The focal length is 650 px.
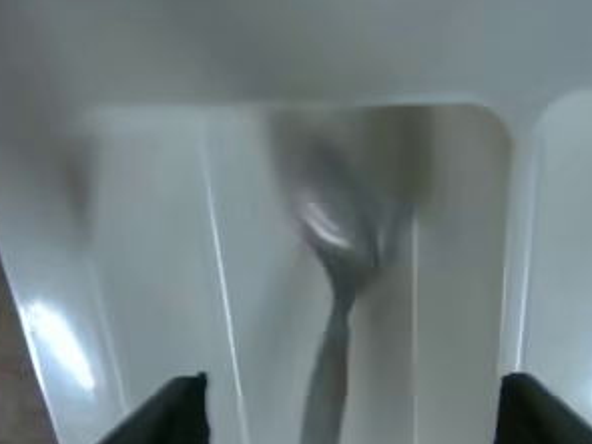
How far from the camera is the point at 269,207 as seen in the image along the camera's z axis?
0.167m

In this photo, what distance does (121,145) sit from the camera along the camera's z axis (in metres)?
0.122

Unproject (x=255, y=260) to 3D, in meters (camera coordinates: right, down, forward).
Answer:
(-0.010, 0.010, 0.175)

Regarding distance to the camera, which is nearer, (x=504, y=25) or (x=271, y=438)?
(x=504, y=25)

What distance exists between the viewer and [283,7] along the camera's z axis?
0.313ft

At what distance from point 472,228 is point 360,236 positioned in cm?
2.9

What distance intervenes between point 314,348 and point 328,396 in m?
0.018

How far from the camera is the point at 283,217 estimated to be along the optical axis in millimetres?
168

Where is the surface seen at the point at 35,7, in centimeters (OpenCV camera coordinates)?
(-3.9, -3.2, 9.9)

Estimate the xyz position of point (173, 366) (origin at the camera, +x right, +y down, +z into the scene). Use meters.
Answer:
(-0.030, 0.036, 0.168)

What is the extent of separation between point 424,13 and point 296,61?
0.068ft

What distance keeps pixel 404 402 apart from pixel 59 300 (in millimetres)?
110

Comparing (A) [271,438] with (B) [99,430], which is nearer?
(B) [99,430]

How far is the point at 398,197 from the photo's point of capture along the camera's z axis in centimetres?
16.2

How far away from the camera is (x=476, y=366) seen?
18.6 cm

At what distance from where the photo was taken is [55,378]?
0.134 m

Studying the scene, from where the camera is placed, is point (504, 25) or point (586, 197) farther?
point (586, 197)

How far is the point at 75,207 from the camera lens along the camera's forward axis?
11.5 centimetres

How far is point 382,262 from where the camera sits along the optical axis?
0.172 metres

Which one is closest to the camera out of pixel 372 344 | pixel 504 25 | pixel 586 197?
pixel 504 25

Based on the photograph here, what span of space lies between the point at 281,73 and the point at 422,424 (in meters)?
0.135

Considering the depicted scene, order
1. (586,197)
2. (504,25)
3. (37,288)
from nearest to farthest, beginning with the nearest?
(504,25), (37,288), (586,197)
